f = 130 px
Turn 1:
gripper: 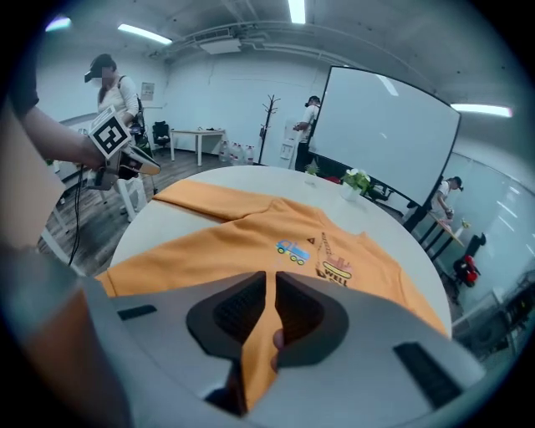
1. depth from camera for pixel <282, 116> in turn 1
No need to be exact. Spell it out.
Two hundred thirty-eight centimetres.
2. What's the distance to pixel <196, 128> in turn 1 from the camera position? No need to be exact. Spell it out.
Two hundred eighty-one centimetres.
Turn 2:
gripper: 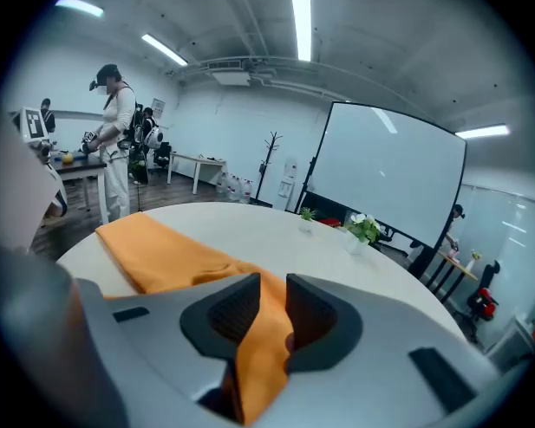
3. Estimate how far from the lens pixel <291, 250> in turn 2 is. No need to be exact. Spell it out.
Thirty-four centimetres.
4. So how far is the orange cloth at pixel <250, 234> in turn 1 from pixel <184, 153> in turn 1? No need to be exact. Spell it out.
Four hundred thirteen centimetres.
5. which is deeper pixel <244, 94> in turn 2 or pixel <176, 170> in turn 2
Pixel <176, 170> in turn 2.
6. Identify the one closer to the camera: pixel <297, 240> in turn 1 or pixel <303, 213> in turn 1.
Pixel <297, 240> in turn 1.
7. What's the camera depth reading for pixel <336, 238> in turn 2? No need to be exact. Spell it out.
Fifty centimetres.
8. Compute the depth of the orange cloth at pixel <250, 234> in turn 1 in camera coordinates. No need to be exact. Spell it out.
Twenty-two centimetres.
